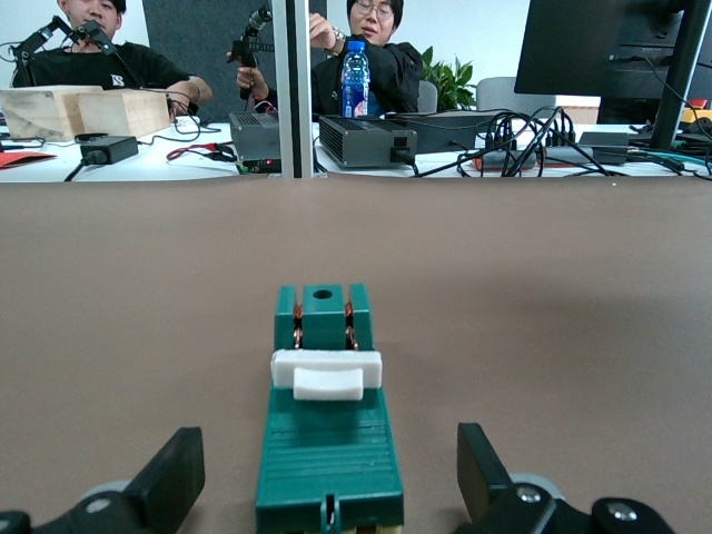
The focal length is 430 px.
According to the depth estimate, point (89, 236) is 38.0 centimeters from the camera.
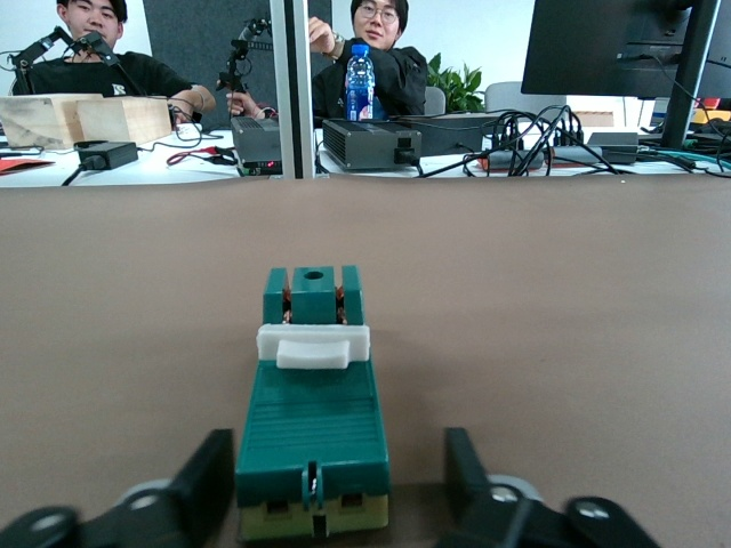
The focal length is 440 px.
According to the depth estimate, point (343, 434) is 12.9 centimeters from the camera.
